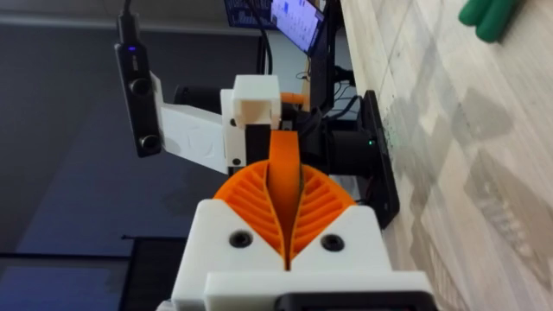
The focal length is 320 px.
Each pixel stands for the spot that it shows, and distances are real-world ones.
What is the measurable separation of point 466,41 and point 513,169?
10.6 centimetres

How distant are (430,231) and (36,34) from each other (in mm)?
2540

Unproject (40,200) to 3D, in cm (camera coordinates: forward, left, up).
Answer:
(168.5, 128.0, -26.7)

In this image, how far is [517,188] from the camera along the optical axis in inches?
7.43

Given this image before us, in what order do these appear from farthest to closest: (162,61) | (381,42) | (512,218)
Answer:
(162,61), (381,42), (512,218)

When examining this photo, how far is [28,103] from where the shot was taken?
186.2cm

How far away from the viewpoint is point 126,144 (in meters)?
1.80

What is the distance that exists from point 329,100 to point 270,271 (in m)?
0.65

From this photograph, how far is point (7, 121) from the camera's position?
1.82 meters

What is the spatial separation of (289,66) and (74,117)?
4.303 feet

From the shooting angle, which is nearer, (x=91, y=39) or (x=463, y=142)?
(x=463, y=142)

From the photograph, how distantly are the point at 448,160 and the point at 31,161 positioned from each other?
212.8 centimetres

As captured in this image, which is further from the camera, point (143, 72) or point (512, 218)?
point (143, 72)

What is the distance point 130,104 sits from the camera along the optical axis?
1.001 ft

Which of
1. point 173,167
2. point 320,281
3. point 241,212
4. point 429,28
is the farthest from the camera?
point 173,167

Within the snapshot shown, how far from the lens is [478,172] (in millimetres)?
224

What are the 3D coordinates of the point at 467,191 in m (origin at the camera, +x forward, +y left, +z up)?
(0.235, -0.140, -0.030)

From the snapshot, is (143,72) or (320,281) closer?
(320,281)

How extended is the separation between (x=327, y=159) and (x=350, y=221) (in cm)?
26.9

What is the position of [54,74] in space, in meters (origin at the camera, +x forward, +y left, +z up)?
(1.925, 1.373, 0.466)

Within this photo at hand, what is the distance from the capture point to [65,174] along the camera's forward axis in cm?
173.7

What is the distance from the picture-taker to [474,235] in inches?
8.91

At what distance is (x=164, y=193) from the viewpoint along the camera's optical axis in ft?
5.65
